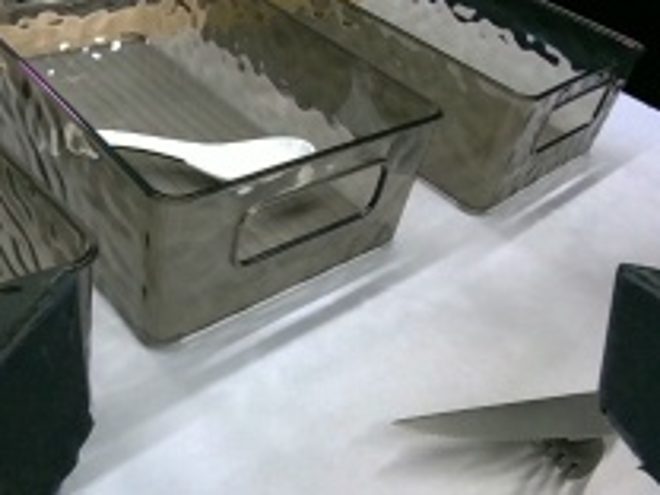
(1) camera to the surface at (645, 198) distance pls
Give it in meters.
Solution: The distance between the lens and the surface at (645, 198) is 0.458 meters.
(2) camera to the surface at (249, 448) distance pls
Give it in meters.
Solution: The distance between the lens and the surface at (249, 448) is 0.248 meters.
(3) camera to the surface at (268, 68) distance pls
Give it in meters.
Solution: The distance between the lens and the surface at (268, 68) is 0.396 meters.
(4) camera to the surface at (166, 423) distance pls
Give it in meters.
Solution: The distance between the lens and the surface at (166, 423) is 0.248 meters.
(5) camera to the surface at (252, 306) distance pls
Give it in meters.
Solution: The distance between the lens and the surface at (252, 306) is 0.301 meters.
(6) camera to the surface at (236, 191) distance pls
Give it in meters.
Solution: The distance between the lens and the surface at (236, 191) is 0.242 meters.
